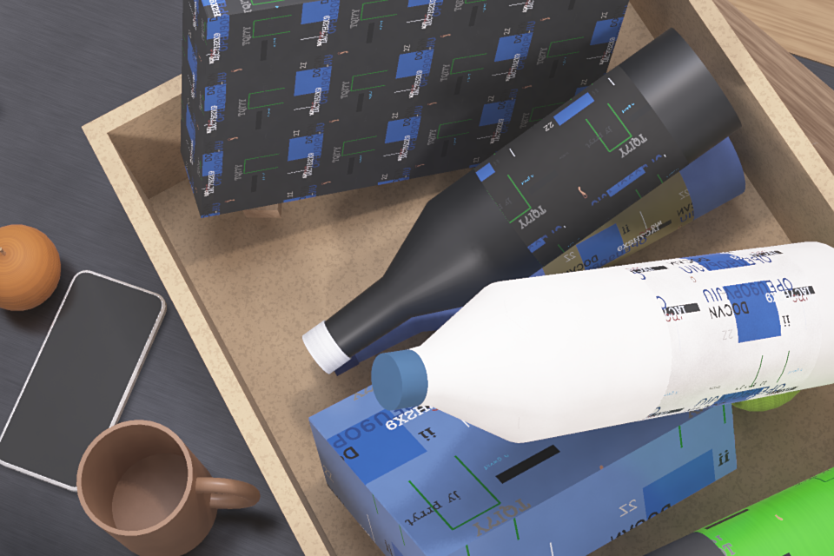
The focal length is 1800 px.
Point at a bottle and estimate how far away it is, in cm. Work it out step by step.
Position in the image: (625, 343)
Opposite edges: (596, 269), (616, 423)
Size in pixels = √((616 - 596)² + (423 - 269)²) = 155 px
Real size ≈ 8.5 cm
Distance = focal length × real size / size in pixels = 1800 × 8.5 / 155 = 98.7 cm
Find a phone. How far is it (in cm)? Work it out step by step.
Position in the image: (81, 376)
Opposite edges: (37, 478), (125, 283)
Size in pixels = √((125 - 37)² + (478 - 283)²) = 214 px
Real size ≈ 14.9 cm
Distance = focal length × real size / size in pixels = 1800 × 14.9 / 214 = 125.3 cm
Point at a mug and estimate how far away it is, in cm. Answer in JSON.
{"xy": [151, 486], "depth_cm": 122.1}
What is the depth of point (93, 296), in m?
1.266
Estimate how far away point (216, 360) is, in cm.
112.2
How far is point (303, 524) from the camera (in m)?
1.082
